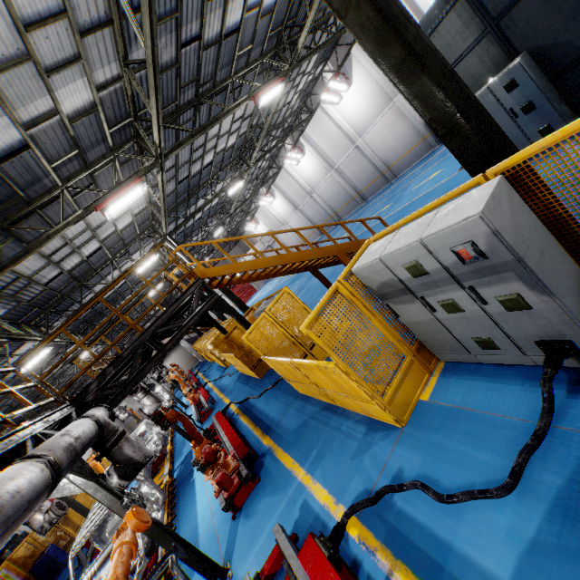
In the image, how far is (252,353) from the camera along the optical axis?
465 inches

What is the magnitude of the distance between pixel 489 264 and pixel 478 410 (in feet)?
6.63

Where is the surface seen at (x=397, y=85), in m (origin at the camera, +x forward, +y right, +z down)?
(3.72, 1.38, -2.62)

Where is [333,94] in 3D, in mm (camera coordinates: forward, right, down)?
(19906, 3017, -13406)

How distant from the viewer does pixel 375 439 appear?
4.68m

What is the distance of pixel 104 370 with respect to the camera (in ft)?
22.0

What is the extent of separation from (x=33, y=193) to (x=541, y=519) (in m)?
12.0

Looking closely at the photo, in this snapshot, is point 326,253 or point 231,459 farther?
point 326,253

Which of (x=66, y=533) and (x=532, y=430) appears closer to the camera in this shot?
(x=532, y=430)

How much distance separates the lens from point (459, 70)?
25.5 ft

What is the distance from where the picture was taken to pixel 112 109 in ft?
26.8

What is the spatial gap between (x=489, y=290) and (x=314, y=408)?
4943mm

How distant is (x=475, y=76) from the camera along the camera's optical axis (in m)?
7.68

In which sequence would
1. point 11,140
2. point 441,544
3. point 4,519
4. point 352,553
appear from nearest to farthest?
point 4,519 < point 441,544 < point 352,553 < point 11,140

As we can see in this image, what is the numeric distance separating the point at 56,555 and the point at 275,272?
1733 centimetres

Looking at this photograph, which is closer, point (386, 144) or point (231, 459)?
point (231, 459)

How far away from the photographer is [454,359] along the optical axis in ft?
14.9

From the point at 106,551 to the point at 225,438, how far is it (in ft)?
11.3

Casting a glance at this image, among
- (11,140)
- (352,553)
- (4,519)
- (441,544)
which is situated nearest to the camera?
(4,519)

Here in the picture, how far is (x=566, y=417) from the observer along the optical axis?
2.94m

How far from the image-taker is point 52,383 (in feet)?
84.1

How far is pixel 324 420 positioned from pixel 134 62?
30.4 feet

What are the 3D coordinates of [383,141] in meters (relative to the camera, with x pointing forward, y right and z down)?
(20.81, 6.73, -10.63)
